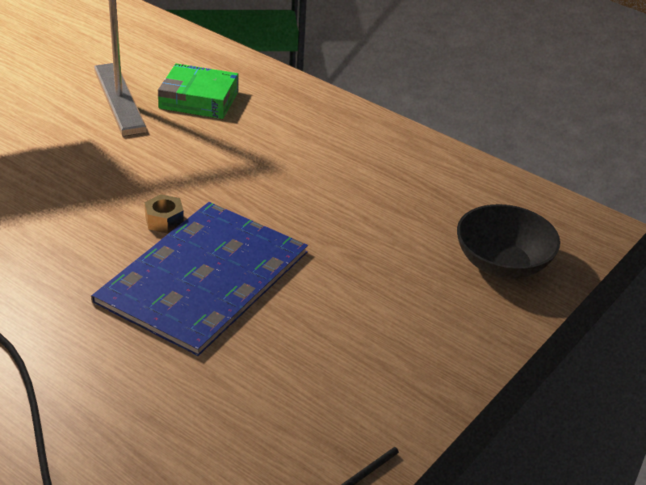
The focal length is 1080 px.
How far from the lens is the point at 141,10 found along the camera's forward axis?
1551 mm

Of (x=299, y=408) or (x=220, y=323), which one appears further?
(x=220, y=323)

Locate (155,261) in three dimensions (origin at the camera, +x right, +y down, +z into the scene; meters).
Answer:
(-0.171, 0.019, 1.101)

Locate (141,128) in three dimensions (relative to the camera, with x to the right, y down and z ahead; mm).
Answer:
(-218, -136, 1296)

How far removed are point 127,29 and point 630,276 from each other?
2.842ft

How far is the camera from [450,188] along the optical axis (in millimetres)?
1247

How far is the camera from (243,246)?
1.128 m

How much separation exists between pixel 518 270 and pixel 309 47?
90.30 inches

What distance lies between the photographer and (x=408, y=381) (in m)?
1.002

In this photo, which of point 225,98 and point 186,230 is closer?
point 186,230

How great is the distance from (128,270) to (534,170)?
1906 mm

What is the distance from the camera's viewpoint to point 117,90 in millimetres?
1339

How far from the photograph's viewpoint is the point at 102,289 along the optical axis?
1063mm

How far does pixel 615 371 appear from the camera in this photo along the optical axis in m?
1.002

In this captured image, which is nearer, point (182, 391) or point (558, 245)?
point (182, 391)

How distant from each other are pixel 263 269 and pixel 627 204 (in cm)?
183.0

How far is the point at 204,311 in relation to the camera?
1046mm
